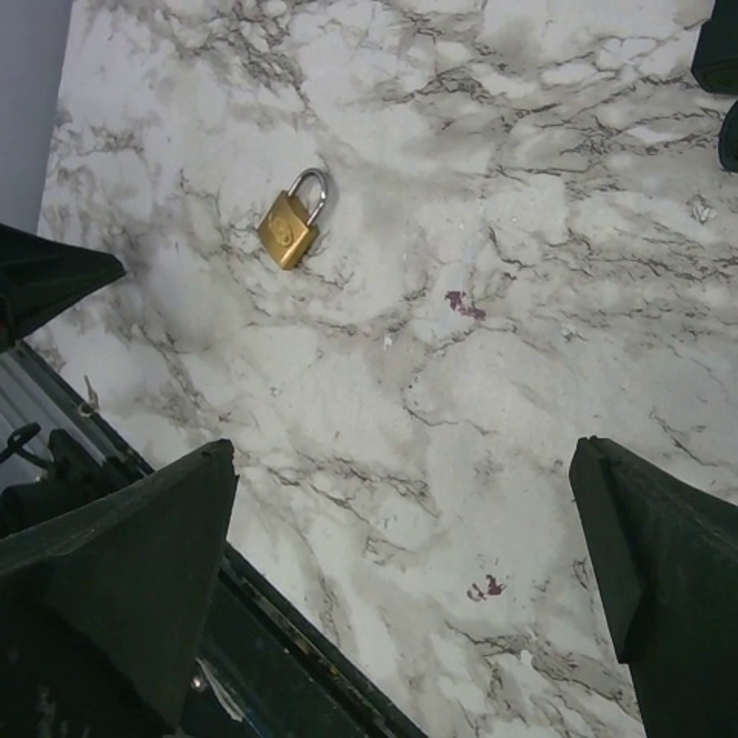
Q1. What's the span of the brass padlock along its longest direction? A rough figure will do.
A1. 57 millimeters

